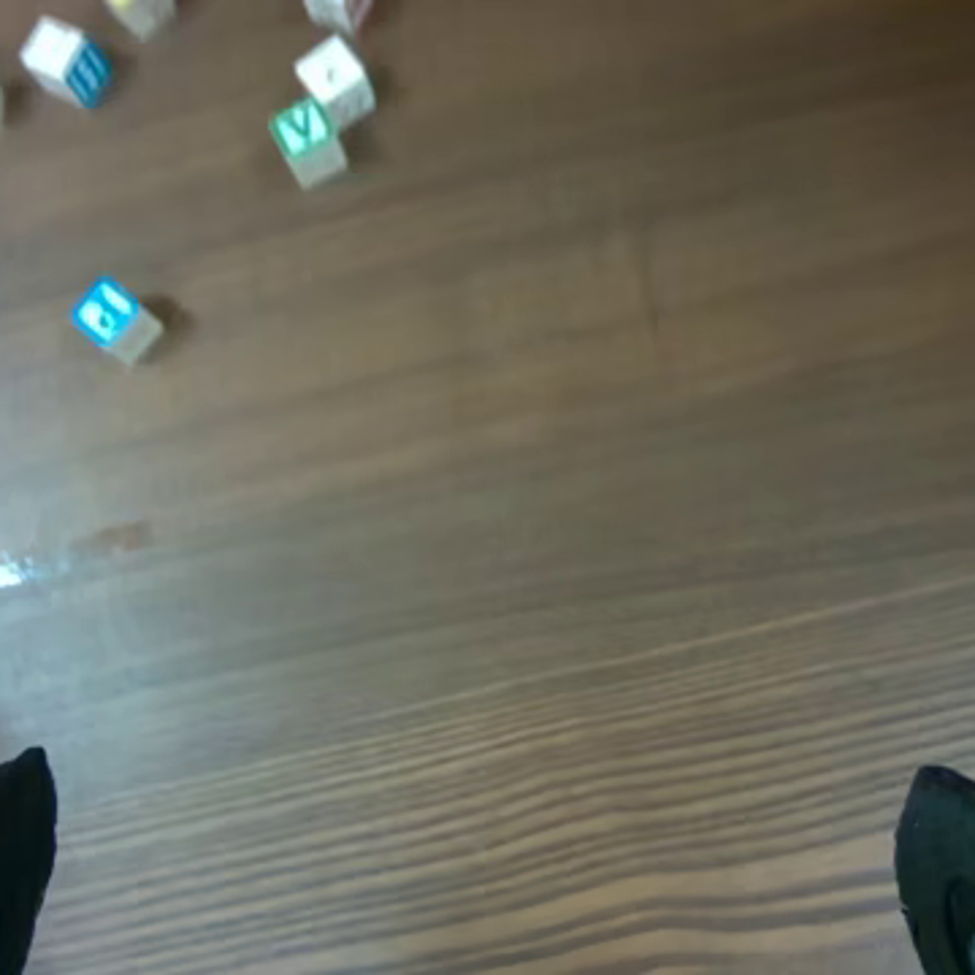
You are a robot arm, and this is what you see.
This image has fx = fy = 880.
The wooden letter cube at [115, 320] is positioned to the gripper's left.
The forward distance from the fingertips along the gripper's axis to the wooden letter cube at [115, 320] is 38.4 centimeters.
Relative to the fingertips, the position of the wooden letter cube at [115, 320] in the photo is higher.
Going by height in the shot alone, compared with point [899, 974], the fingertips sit higher.
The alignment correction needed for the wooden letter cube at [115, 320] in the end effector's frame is 19.4 centimeters left and 4.2 centimeters down.
